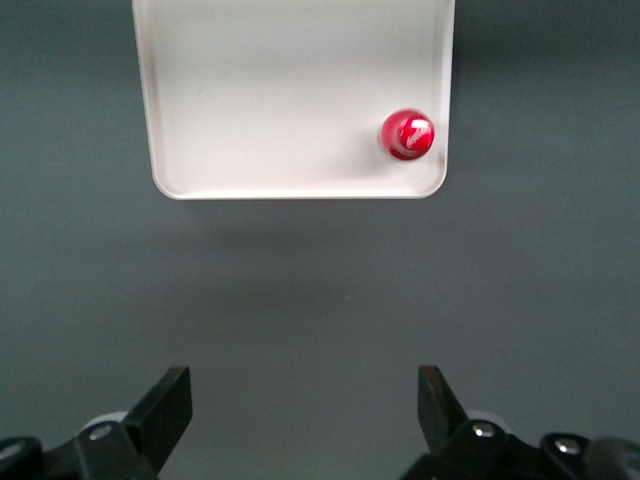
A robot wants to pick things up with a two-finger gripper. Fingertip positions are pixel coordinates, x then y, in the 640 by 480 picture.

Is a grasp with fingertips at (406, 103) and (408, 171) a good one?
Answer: Yes

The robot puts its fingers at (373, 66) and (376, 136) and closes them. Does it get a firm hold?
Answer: No

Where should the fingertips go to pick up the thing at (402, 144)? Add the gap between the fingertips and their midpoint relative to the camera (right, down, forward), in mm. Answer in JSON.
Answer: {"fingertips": [[404, 101], [406, 173]], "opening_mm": 61, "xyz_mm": [70, -90, 337]}

